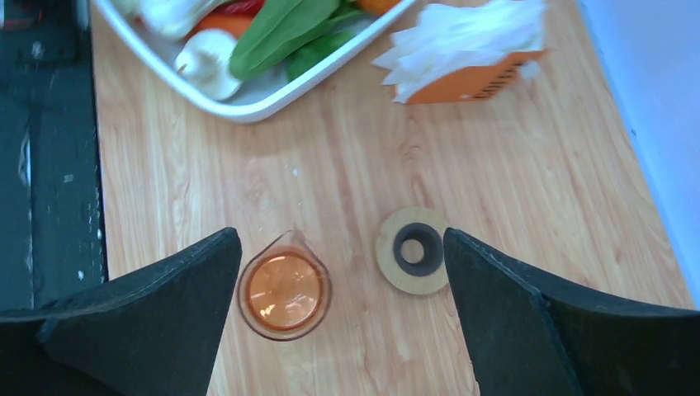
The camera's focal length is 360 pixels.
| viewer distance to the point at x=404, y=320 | 40.6 cm |
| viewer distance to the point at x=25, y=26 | 40.6 cm |
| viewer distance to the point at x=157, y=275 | 9.5 cm |
